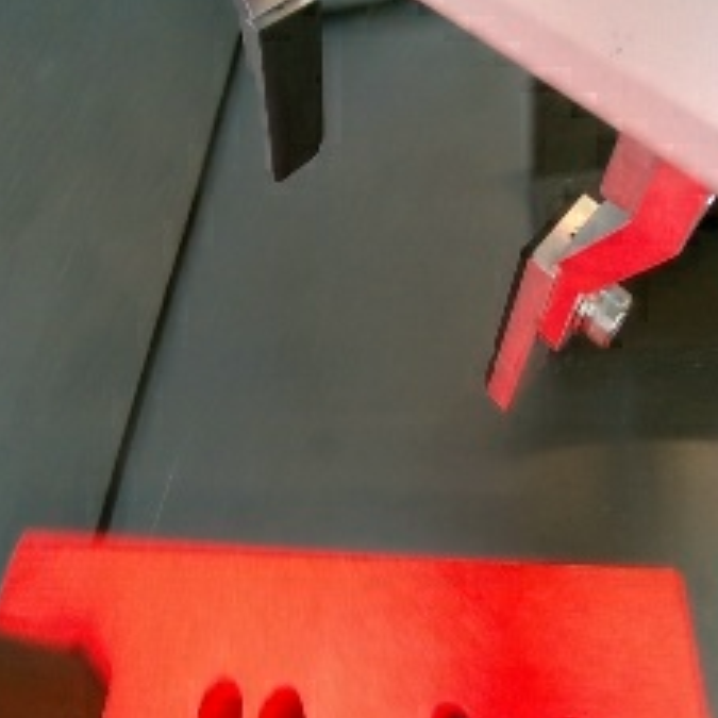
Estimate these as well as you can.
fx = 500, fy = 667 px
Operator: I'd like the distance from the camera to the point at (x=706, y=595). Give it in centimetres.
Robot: 17.8 cm.
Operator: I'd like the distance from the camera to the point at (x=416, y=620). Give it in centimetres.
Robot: 14.9 cm.
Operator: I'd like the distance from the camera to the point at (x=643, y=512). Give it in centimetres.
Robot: 19.4 cm.
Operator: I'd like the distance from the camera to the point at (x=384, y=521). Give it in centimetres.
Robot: 21.5 cm.
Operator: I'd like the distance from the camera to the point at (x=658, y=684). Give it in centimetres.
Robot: 13.0 cm.
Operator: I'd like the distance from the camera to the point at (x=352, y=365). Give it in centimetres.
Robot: 25.0 cm.
